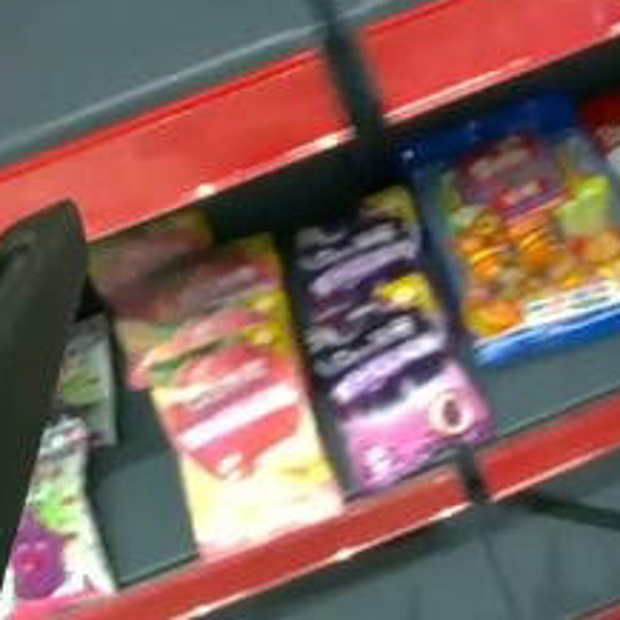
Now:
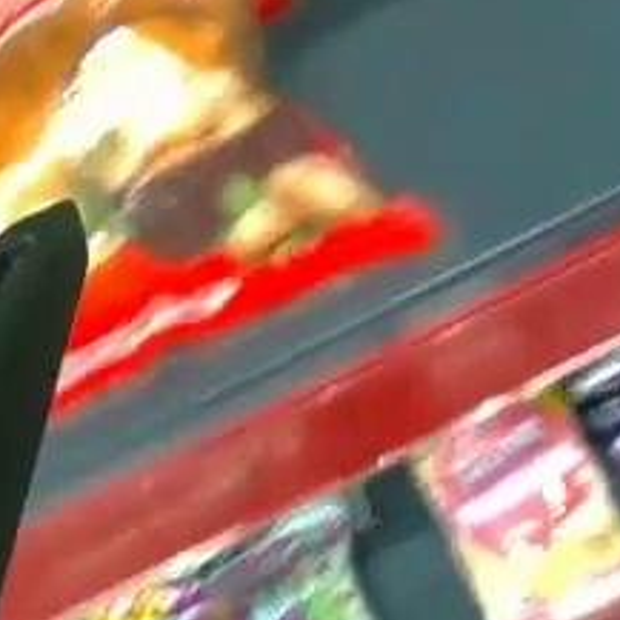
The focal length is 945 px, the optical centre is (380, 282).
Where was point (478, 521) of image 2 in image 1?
[197, 444]
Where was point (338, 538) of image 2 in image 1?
[75, 449]
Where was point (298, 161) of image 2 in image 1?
out of view
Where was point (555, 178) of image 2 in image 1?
[48, 102]
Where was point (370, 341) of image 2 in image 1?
out of view
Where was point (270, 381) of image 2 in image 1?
out of view
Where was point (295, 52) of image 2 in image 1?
out of view
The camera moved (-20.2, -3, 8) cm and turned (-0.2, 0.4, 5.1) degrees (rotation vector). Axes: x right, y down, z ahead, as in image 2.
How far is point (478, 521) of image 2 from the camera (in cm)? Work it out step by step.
In image 1: (197, 444)
Lens distortion: small
Without the rotation = (197, 444) rotated by (0.2, -0.4, -5.1) degrees = (205, 457)
Parallax in x = 205 − 478 = -273 px
Pixels from centre = 205 − 380 = -175 px
Depth = (focal length × move right − pixels from centre × move ahead) ÷ parallax = (945 × (-20.2) − (-175) × 8) ÷ (-273) = (-19089 − (-1400)) ÷ (-273) = -17689 ÷ (-273) = 64.8 cm
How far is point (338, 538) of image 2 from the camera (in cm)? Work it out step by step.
In image 1: (75, 449)
Lens distortion: small
Without the rotation = (75, 449) rotated by (0.2, -0.4, -5.1) degrees = (84, 473)
Parallax in x = 84 − 338 = -254 px
Pixels from centre = 84 − 380 = -296 px
Depth = (focal length × move right − pixels from centre × move ahead) ÷ parallax = (945 × (-20.2) − (-296) × 8) ÷ (-254) = (-19089 − (-2368)) ÷ (-254) = -16721 ÷ (-254) = 65.8 cm
